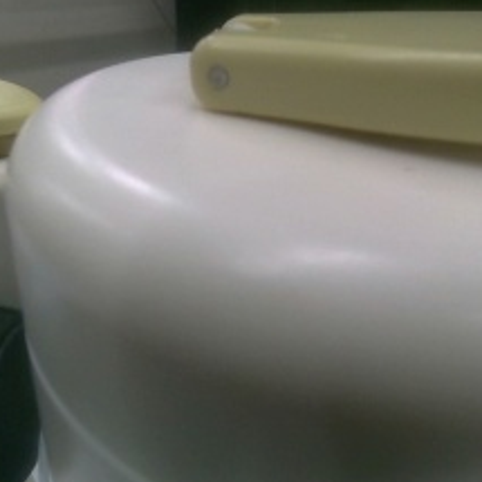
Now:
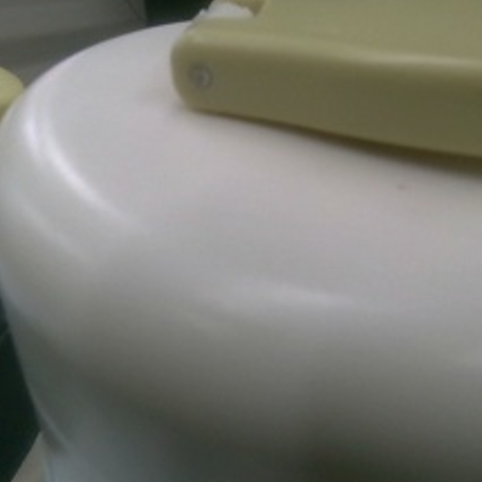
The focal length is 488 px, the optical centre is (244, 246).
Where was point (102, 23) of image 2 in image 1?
[133, 29]
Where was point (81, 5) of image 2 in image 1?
[115, 11]
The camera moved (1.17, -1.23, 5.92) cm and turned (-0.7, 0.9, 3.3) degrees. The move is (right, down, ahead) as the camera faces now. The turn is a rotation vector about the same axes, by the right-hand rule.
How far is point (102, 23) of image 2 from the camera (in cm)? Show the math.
Same point in image 1: (133, 29)
Lens distortion: small
Corrected for the turn = (133, 29) rotated by (0.7, -0.9, -3.3) degrees = (112, 28)
Shift in x = 112 - 102 = 10 px
Pixels from centre = 112 - 244 = -132 px
Depth = (focal length * move right - pixels from centre * move ahead) / shift = (488 * 1.17 - (-132) * 5.92) / 10 = (570.96 - (-781.44)) / 10 = 1352.4 / 10 = 135.2 cm
